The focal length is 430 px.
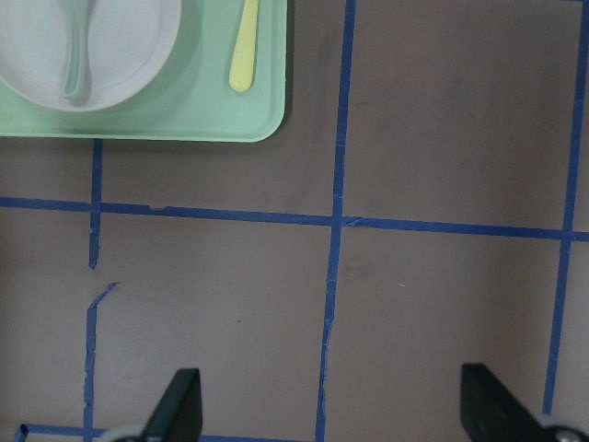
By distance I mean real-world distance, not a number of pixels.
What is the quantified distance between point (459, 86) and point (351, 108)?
11.1cm

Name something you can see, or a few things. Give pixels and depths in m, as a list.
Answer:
- fork (244,47): 0.417 m

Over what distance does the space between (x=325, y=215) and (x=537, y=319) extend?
0.247 metres

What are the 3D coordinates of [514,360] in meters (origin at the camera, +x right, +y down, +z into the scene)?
(0.229, 0.143, 0.445)

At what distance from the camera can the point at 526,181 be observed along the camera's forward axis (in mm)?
434

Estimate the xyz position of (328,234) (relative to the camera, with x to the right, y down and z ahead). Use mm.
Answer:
(33, 11, 435)

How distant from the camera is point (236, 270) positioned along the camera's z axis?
0.437 m

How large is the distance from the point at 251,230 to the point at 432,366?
23.5cm

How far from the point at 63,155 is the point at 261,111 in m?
0.204

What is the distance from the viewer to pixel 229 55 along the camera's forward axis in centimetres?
42.1

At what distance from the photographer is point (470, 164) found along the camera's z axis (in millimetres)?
432

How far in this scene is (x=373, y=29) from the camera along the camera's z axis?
423 millimetres

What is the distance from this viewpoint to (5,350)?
1.444 ft

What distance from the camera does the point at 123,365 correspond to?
0.442 m

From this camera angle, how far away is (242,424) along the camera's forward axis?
1.463ft
